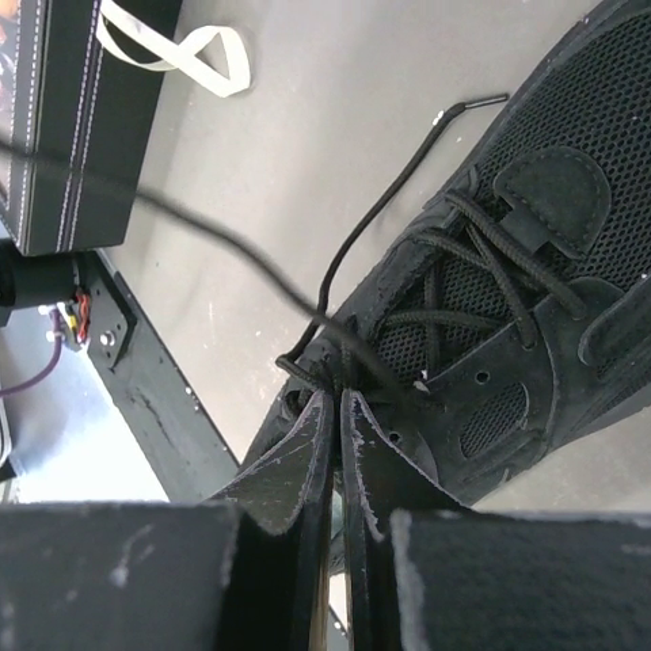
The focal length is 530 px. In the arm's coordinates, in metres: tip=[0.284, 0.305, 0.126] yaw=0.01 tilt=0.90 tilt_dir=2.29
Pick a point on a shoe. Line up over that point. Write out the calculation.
Shoe: pixel (594, 257)
Going straight down, the gripper lands at: (364, 390)
Gap right in the image ≈ 0.054 m
Gap up in the image ≈ 0.041 m
Image right, in the arm's axes = (cos(yaw), sin(yaw)) = (cos(0.01), sin(0.01)) = (1.000, 0.010)
Image up, in the arm's axes = (-sin(yaw), cos(yaw)) = (-0.010, 1.000)
Move = gap right × image right + gap up × image up = 0.054 × (1.000, 0.010) + 0.041 × (-0.010, 1.000) = (0.054, 0.042) m
Goal = tip + move = (0.284, 0.305) + (0.054, 0.042) = (0.338, 0.347) m
Distance to move = √(0.054² + 0.042²) = 0.068 m
Lined up to begin with (within 0.02 m)? 0.068 ≥ 0.02, so no
